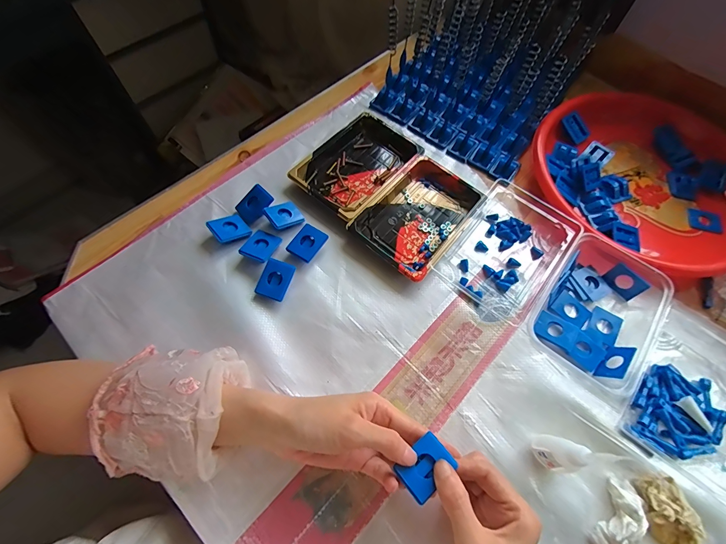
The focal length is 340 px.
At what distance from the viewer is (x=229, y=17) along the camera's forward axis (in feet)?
3.414

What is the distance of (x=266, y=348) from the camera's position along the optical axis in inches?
14.45

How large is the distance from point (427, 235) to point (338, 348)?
0.184 m

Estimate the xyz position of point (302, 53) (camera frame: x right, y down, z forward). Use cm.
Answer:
(-17.7, -64.3, 100.0)

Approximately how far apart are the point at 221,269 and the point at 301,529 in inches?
10.89

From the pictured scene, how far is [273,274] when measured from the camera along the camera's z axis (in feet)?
1.286

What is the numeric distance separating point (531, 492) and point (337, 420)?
21.0cm

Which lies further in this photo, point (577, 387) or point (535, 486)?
point (577, 387)

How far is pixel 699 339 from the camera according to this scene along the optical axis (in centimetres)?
40.5

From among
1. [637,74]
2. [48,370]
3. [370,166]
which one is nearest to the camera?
[48,370]

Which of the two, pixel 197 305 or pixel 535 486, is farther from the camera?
pixel 197 305

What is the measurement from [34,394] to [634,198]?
0.710m

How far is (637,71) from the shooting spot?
580mm

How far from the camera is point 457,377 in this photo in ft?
1.198

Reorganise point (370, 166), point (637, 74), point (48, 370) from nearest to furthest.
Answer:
point (48, 370)
point (370, 166)
point (637, 74)

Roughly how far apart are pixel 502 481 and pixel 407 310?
184mm

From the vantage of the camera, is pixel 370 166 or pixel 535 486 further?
pixel 370 166

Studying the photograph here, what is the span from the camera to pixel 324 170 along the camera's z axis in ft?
1.570

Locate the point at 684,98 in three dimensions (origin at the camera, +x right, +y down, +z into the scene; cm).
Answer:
(54.0, -29.0, 57.0)

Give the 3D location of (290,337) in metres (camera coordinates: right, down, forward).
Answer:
(-0.080, 0.072, 0.376)

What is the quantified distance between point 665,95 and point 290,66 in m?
0.938

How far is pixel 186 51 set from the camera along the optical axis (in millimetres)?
1035

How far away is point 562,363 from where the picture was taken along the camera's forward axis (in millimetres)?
380
